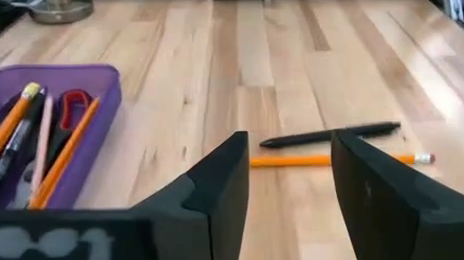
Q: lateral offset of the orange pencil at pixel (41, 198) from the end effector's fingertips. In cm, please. 17.6 centimeters left
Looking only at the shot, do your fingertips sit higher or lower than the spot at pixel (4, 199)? higher
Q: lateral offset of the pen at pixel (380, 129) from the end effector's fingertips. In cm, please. 10.6 centimeters right
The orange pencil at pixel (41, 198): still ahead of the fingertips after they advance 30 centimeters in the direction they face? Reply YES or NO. NO
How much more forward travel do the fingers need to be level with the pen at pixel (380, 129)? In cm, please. 21.2 centimeters
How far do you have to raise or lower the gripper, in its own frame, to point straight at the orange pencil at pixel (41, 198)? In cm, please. 11.1 centimeters down
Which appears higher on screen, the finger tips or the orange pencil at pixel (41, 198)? the finger tips
